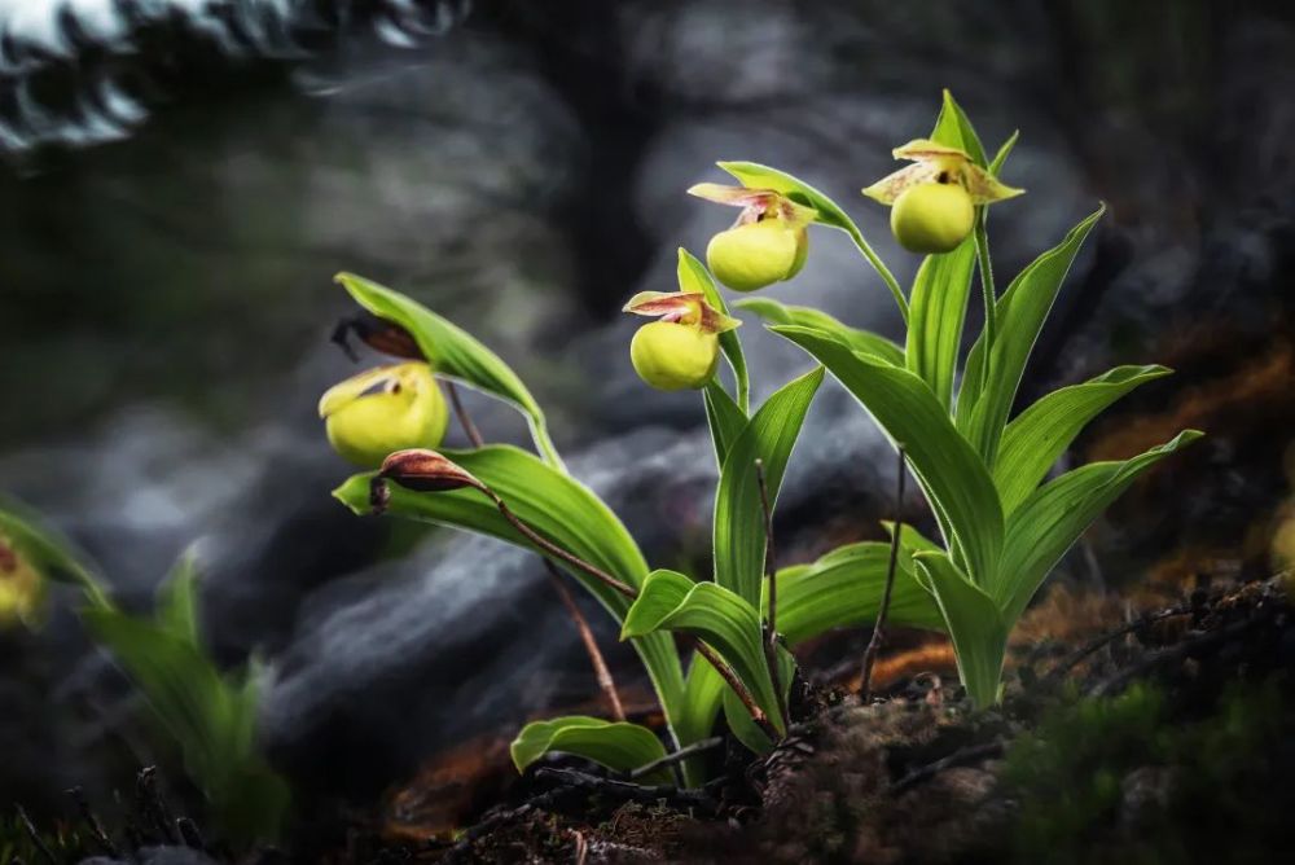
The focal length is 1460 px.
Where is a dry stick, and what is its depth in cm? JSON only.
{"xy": [554, 580], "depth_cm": 58.7}
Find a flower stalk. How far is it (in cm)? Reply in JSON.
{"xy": [773, 597], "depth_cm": 50.9}
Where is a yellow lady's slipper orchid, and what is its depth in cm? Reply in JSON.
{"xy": [936, 196], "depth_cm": 48.6}
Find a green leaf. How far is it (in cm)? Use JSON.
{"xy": [548, 519], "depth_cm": 55.6}
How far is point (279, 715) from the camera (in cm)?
66.2
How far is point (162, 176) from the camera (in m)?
0.714
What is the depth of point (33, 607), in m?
0.670
